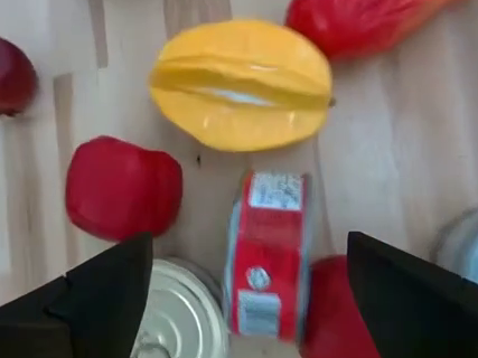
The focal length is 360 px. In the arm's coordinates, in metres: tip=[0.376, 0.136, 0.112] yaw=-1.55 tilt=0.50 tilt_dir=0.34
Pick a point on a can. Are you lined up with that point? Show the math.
Can: at (265, 282)
Spot straight below the gripper: (257, 238)
Error right in the picture ~ 0.004 m
Error up in the picture ~ -0.017 m
Picture right, in the arm's axes = (cos(yaw), sin(yaw)) = (cos(-1.55), sin(-1.55)) = (0.021, -1.000)
Picture up, in the arm's axes = (-sin(yaw), cos(yaw)) = (1.000, 0.021)
Move = error right * picture right + error up * picture up = 0.004 * (0.021, -1.000) + (-0.017) * (1.000, 0.021) = (-0.017, -0.004) m
Goal = tip + move = (0.376, 0.136) + (-0.017, -0.004) = (0.359, 0.132) m
Length of the move = sqrt((-0.017)**2 + (-0.004)**2) = 0.017 m
Lined up (within 0.02 m)? 0.017 < 0.02, so yes
